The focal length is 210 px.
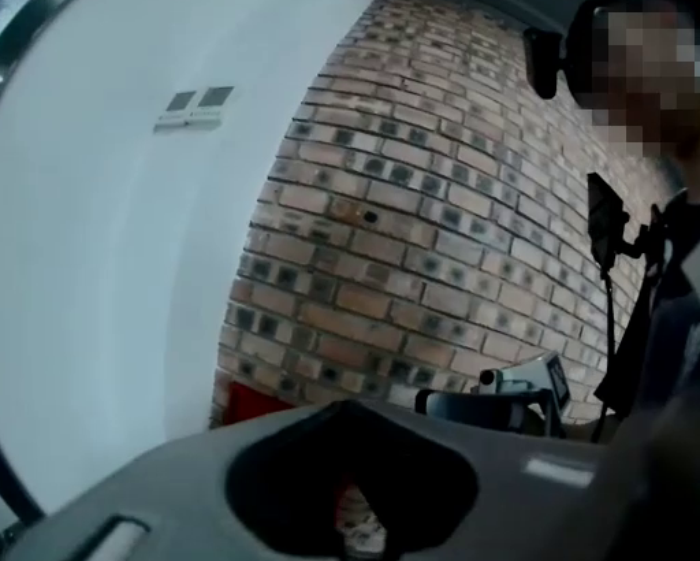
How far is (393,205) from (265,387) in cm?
52.2

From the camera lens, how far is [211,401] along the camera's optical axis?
0.443 metres

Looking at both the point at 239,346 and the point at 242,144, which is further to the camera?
the point at 239,346

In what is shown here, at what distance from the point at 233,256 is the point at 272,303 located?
0.142 m

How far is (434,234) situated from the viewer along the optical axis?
0.442 metres

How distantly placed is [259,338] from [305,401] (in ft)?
0.615

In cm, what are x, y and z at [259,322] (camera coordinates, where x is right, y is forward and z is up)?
(-21.1, 44.7, -9.4)

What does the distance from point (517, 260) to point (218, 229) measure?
686 mm

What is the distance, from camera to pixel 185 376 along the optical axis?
365mm

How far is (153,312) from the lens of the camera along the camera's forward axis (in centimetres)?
28.8

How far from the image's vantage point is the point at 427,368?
1.409 feet

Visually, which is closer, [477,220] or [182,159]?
[182,159]

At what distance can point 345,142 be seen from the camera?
1.495 feet

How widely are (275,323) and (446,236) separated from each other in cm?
43.4

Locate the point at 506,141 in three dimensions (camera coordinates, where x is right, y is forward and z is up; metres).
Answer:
(0.433, 0.445, 0.397)

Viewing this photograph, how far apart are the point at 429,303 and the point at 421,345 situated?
97 millimetres

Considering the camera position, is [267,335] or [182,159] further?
[267,335]

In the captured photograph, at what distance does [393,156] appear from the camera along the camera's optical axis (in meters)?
0.451

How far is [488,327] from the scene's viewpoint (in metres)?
0.429

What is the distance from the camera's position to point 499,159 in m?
0.444

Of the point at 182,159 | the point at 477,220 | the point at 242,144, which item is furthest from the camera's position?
the point at 477,220

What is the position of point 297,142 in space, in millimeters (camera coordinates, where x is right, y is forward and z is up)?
(-128, 460, 343)

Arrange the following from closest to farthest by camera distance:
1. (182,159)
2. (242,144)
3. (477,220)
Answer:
(182,159) → (242,144) → (477,220)
